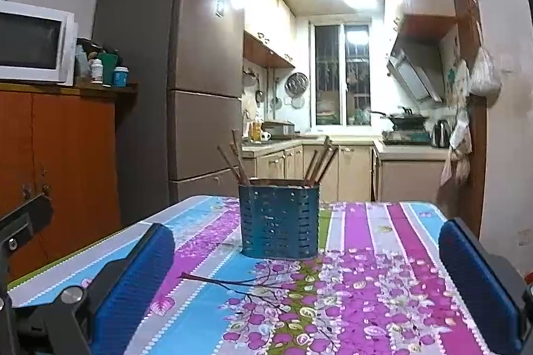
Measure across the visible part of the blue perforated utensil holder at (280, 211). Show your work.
True span ≈ 14.1 cm
Edge pixels: (241, 219), (318, 219)
Apparent span = 318 - 241 = 77 px
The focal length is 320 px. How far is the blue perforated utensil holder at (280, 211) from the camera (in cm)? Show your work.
Depth = focal length * true span / apparent span = 320 * 14.1 / 77 = 58.6 cm
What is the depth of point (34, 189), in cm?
72.2
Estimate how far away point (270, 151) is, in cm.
240.6
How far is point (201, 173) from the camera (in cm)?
129.2
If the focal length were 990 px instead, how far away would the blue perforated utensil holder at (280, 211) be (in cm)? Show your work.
Depth = focal length * true span / apparent span = 990 * 14.1 / 77 = 181.3 cm
